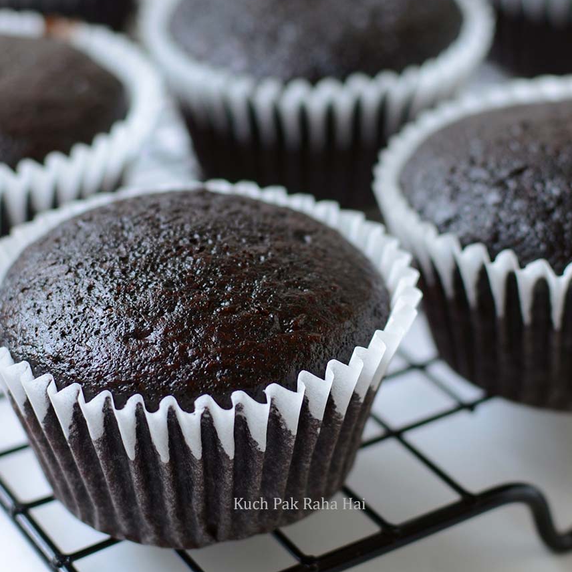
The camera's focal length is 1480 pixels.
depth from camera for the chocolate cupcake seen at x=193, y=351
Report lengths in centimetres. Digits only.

22.8

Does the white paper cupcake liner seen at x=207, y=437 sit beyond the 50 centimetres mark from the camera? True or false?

False.

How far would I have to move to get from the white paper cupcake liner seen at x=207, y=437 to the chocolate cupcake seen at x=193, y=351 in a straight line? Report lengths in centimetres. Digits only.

1.3

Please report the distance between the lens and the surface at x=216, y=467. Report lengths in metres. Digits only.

0.231

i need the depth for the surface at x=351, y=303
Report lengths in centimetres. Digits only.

24.2

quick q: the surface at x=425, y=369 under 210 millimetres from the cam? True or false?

False.

